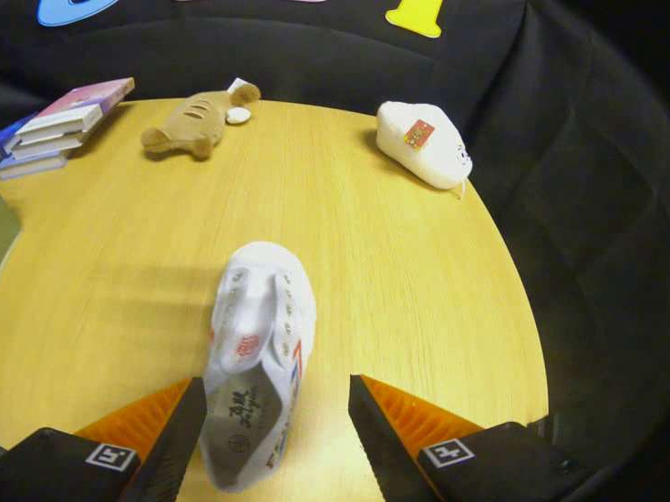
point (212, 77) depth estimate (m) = 0.57
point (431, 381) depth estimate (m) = 0.26
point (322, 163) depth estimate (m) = 0.46
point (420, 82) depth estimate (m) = 0.66
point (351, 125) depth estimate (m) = 0.59
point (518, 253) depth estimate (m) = 0.74
